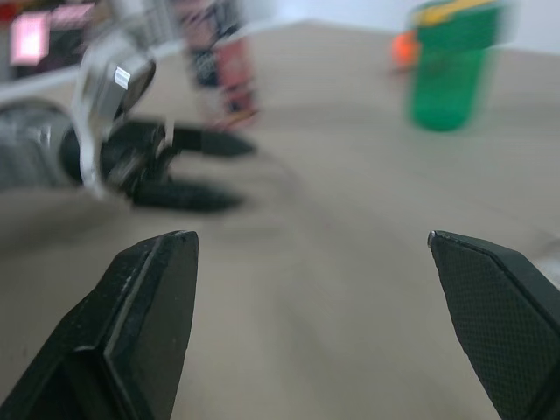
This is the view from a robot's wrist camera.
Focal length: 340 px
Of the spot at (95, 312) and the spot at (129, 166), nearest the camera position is the spot at (95, 312).
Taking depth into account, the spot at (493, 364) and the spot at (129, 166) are 24.8 centimetres apart.
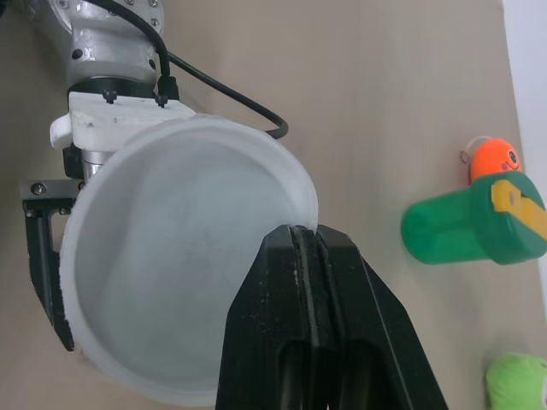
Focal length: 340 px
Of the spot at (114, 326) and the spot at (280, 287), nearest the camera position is the spot at (280, 287).
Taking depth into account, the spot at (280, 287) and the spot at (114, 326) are 4.8 centimetres apart.
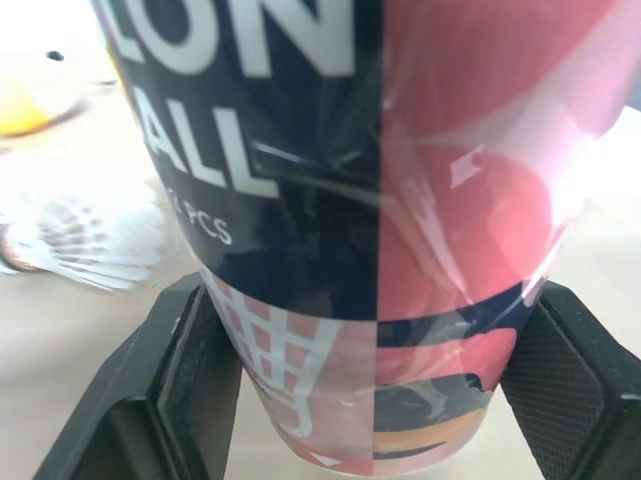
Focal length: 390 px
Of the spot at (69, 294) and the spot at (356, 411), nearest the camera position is the spot at (356, 411).
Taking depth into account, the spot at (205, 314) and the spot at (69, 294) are 13.5 centimetres apart.
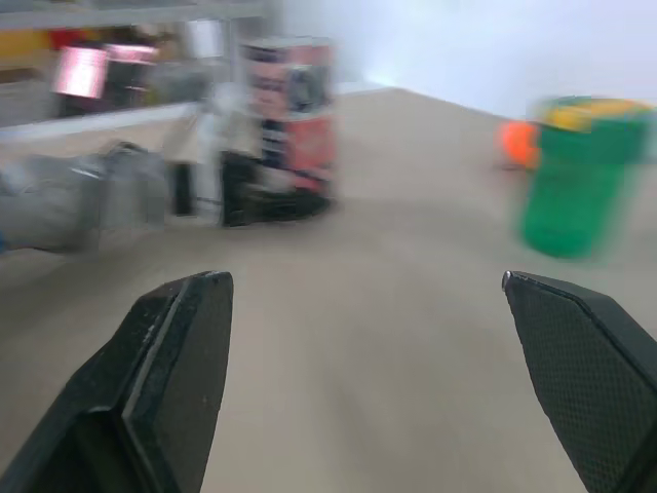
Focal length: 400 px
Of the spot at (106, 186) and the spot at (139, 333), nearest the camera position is the spot at (139, 333).
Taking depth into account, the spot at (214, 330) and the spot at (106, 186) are 26.5 centimetres apart.
